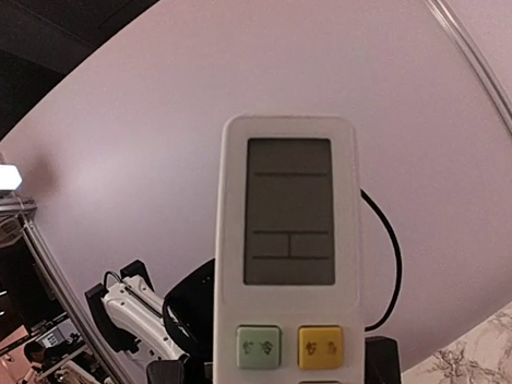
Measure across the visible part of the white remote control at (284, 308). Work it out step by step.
Real span ≈ 3.3 cm
Edges: (215, 308), (359, 308)
Apparent span = 359 - 215 = 144 px
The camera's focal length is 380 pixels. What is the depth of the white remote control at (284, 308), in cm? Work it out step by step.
Distance from the camera = focal length * real span / apparent span = 380 * 3.3 / 144 = 8.7 cm
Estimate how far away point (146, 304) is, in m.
0.428
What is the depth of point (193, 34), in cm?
69.3
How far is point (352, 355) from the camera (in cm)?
8.3
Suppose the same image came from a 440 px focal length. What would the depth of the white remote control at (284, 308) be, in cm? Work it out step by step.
Distance from the camera = focal length * real span / apparent span = 440 * 3.3 / 144 = 10.1 cm
